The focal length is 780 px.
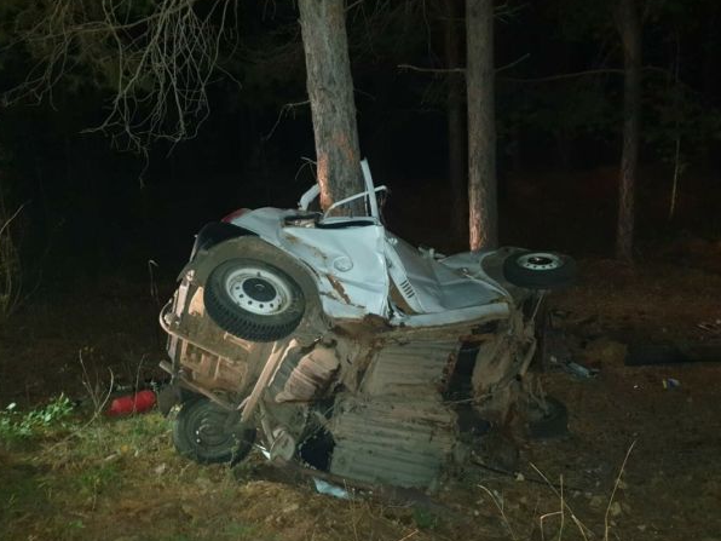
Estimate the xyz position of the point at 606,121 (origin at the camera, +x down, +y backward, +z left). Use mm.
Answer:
(-2675, -13884, -4427)

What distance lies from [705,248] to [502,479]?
11083 mm

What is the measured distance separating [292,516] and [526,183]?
19.5 meters

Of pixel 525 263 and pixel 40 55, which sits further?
pixel 40 55

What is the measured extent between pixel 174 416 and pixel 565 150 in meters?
20.6

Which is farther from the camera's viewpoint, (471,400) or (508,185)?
(508,185)

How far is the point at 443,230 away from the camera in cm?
1917

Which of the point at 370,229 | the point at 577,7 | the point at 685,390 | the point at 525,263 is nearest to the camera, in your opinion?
the point at 370,229

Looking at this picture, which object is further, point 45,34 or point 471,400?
point 45,34

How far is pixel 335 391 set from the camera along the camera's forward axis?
5.54 m

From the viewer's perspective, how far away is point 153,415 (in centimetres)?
681

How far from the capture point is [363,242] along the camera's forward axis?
5620 mm

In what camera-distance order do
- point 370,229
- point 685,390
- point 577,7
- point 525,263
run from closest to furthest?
1. point 370,229
2. point 525,263
3. point 685,390
4. point 577,7

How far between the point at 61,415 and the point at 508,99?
10592mm

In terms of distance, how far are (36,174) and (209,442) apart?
560 inches

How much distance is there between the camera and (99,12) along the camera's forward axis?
9321mm

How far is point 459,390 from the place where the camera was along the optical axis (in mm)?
6047

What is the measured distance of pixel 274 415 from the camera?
5.57m

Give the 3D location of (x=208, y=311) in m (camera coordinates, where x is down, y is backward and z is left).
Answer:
(0.28, -5.23, 1.01)

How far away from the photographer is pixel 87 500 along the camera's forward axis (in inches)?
201

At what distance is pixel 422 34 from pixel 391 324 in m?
10.0

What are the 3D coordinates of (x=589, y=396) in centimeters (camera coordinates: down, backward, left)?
(132, -807, -240)

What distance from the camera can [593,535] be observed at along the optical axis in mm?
5135
